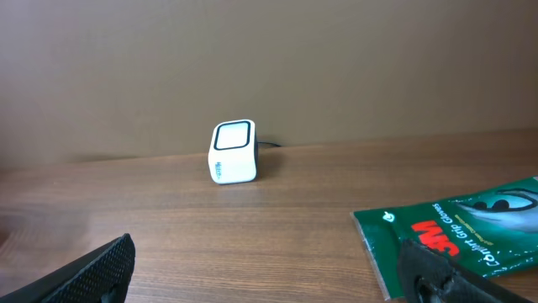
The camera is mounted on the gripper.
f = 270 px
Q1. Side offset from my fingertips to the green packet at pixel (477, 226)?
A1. 239 mm to the right

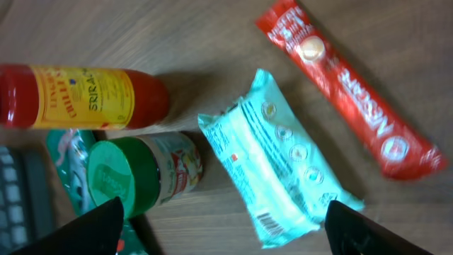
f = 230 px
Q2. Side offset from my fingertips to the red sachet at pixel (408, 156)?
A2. 111 mm to the right

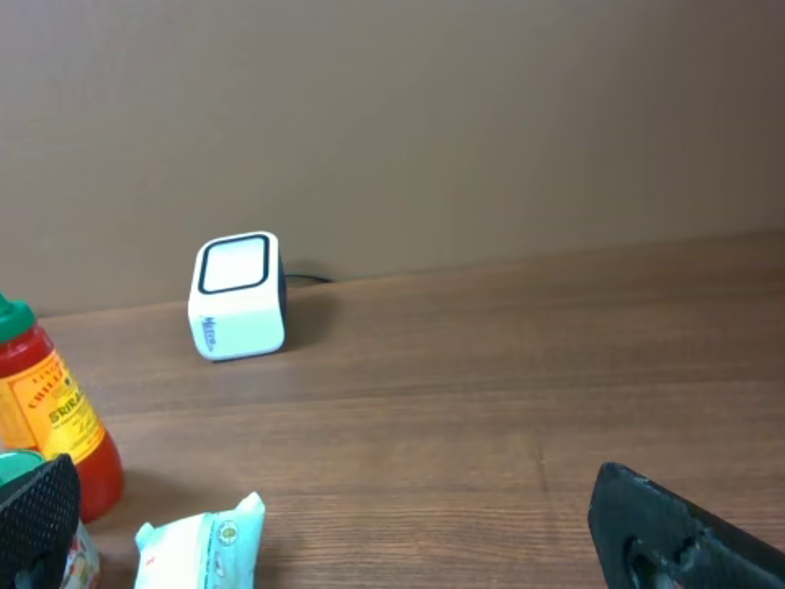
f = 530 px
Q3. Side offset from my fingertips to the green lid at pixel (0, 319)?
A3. 193 mm to the left

